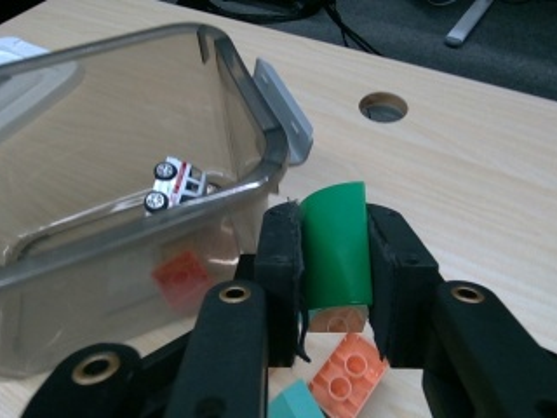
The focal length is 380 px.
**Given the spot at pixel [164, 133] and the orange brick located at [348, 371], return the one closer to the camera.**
The orange brick located at [348, 371]

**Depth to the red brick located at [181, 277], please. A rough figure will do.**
22cm

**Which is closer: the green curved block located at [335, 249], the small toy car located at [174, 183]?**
The green curved block

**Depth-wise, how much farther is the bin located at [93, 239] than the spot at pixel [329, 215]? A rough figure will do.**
6cm

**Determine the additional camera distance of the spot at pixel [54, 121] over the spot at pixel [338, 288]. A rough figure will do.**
19cm

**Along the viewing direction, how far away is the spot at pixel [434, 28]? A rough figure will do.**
161cm

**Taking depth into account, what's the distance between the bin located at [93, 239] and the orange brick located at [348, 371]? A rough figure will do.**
16cm

